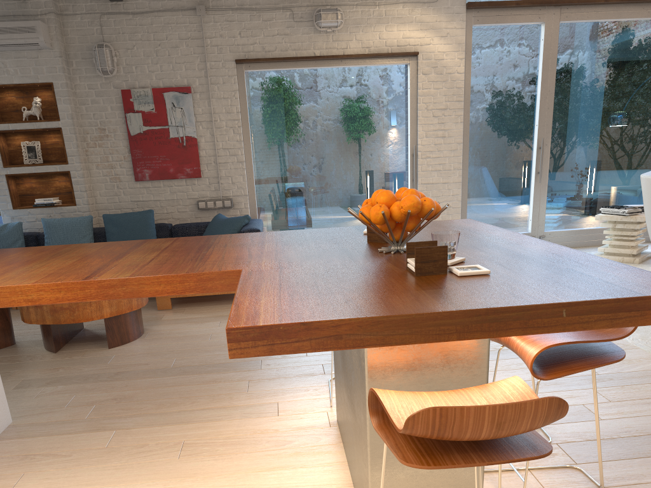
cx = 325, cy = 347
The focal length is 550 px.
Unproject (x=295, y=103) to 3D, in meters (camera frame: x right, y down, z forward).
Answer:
(-0.34, -2.77, 6.30)

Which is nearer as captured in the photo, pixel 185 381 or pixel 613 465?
pixel 613 465

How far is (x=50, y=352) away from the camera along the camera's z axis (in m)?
4.10

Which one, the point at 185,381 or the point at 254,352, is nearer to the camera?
the point at 254,352

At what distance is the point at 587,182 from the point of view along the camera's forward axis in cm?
689

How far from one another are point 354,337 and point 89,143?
6.03 metres

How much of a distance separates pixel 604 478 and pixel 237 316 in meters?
1.69

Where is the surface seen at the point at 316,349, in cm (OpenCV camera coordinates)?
(-2, 0, 123)

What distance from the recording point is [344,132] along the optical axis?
254 inches

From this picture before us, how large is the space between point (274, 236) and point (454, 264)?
1.13 metres

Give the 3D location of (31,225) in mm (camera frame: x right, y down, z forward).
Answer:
(-3288, -1365, 6198)

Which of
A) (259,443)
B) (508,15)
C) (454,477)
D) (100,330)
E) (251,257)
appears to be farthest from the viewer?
(508,15)

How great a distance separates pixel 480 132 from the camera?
21.6ft

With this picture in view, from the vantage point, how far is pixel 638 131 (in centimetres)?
675

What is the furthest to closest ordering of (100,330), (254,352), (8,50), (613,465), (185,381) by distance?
(8,50)
(100,330)
(185,381)
(613,465)
(254,352)

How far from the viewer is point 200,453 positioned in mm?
2547

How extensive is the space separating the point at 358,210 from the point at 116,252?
15.5ft

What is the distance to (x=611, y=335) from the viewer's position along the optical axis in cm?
178

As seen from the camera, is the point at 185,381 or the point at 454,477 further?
the point at 185,381

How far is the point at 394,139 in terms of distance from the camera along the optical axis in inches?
257

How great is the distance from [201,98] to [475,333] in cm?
581

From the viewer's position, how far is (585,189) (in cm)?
692

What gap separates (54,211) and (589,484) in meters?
6.05
